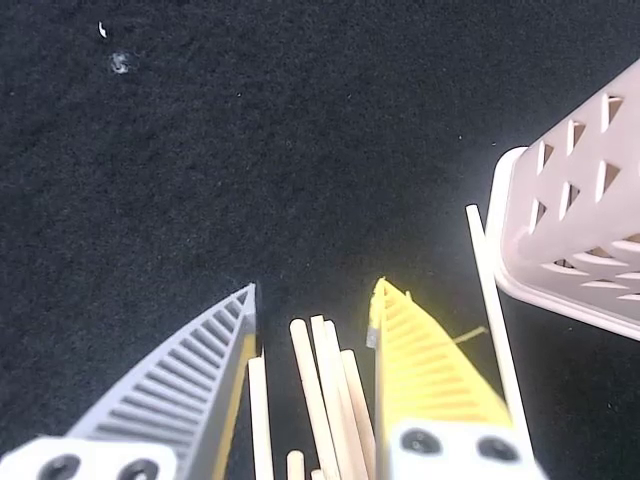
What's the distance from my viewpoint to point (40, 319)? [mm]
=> 151 mm.
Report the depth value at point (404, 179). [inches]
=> 7.8 in.
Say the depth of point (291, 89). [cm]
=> 20.0 cm.
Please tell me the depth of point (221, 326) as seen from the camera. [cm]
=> 11.3 cm.
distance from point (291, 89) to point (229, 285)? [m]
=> 0.091 m.
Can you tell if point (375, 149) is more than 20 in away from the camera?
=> Nope.
